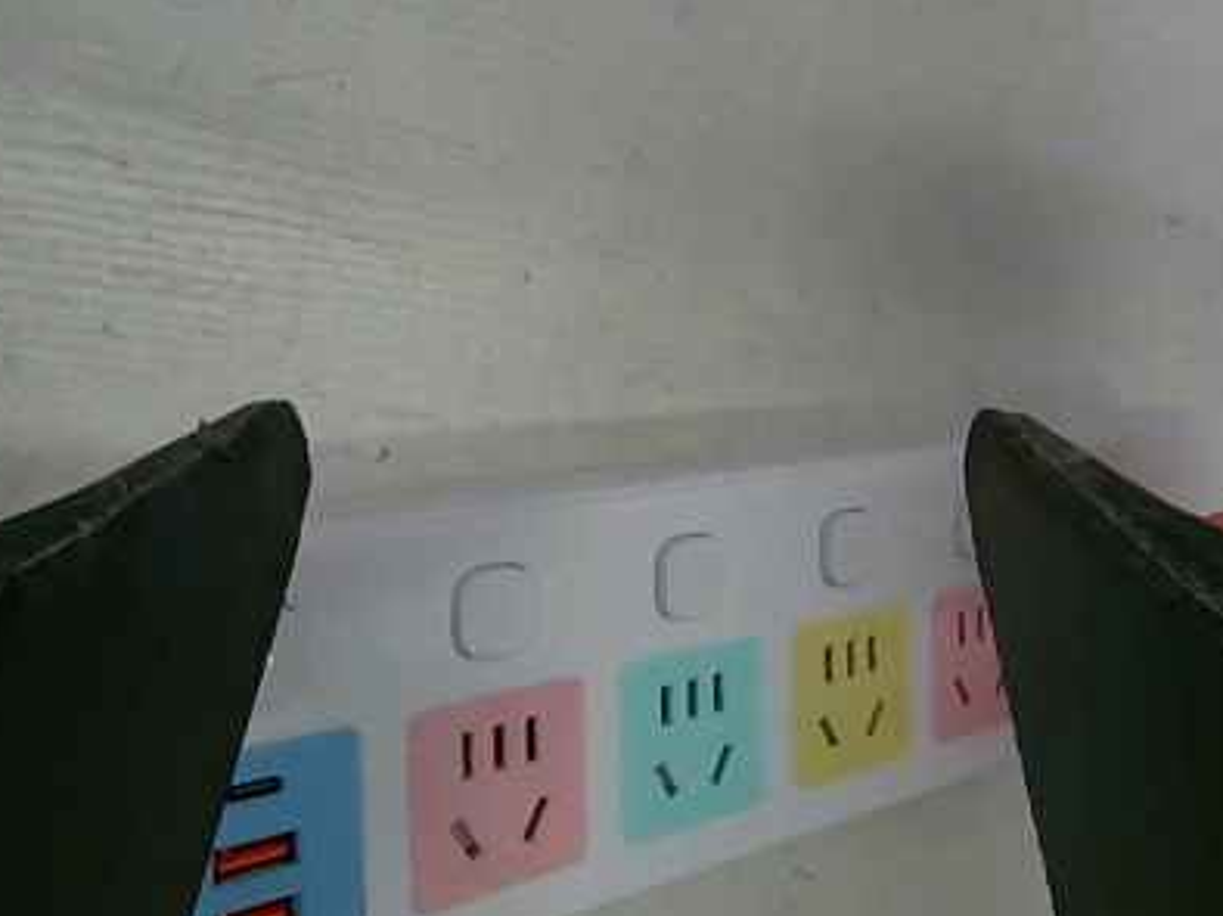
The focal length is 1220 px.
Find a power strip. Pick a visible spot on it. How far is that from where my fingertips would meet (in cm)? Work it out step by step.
Where the fingertips would meet: pixel (631, 438), depth ≈ 14.9 cm
Power strip: pixel (591, 693), depth ≈ 22.0 cm
Forward = object depth - fingertip depth = 22.0 - 14.9 = 7.1 cm
Right of the fingertips ≈ -1.0 cm
Down from the fingertips ≈ 5.4 cm
Total distance = sqrt(forward^2 + right^2 + down^2) = sqrt(7.1^2 + (-1.0)^2 + 5.4^2) = 9.0 cm
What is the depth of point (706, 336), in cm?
27.6
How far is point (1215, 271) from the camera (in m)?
0.398
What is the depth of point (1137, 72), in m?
0.376
